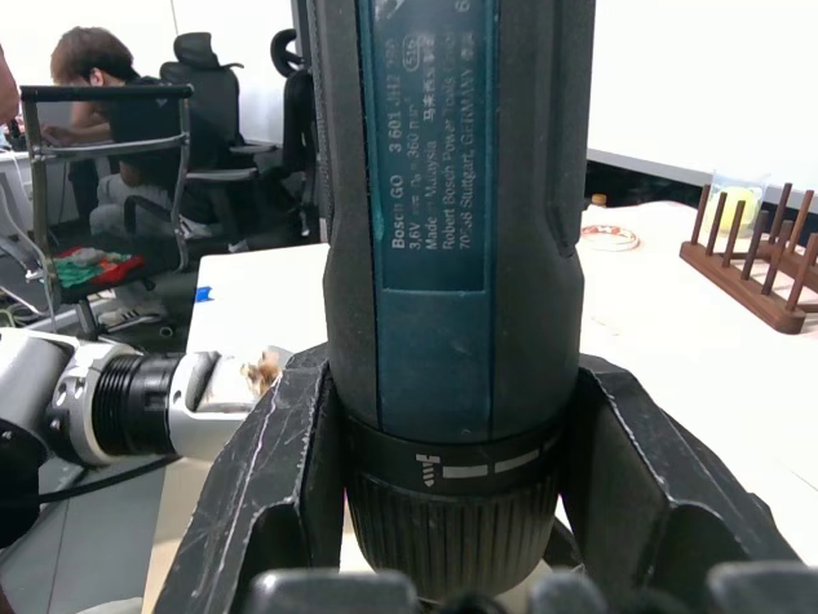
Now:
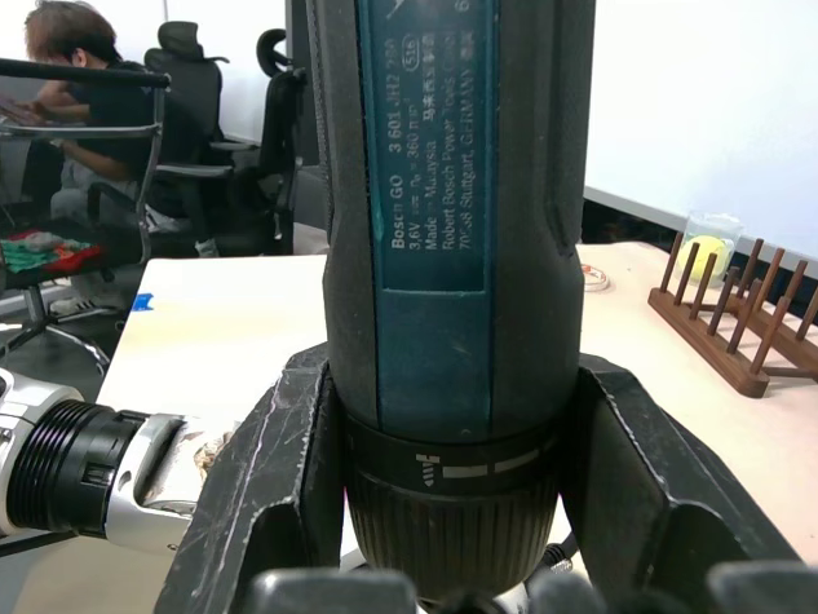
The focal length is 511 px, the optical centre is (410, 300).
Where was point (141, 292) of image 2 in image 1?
[200, 286]
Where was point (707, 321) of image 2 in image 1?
[740, 267]
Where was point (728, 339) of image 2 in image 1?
[762, 282]
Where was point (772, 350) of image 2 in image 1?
[806, 289]
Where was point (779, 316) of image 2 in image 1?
[810, 256]
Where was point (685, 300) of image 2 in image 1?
[716, 250]
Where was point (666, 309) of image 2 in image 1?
[697, 260]
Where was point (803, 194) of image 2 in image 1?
out of view
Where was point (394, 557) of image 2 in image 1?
on the gripper
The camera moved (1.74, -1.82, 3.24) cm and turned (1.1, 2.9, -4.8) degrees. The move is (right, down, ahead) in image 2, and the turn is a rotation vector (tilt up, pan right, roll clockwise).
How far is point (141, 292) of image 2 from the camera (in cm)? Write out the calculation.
Same point in image 1: (200, 286)
Lens distortion: small
With the camera's turn undone = (200, 286) rotated by (-1.1, -2.9, 4.8) degrees = (171, 277)
Shift in x = 171 − 141 = 30 px
Pixels from centre = 171 − 410 = -239 px
Depth = (focal length × move right − pixels from centre × move ahead) ÷ shift = (511 × 1.74 − (-239) × 3.24) ÷ 30 = (889.14 − (-774.36)) ÷ 30 = 1663.5 ÷ 30 = 55.5 cm
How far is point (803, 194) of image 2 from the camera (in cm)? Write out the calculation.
Same point in image 1: out of view, so can't triangulate
Depth by eye ≈ 71.7 cm
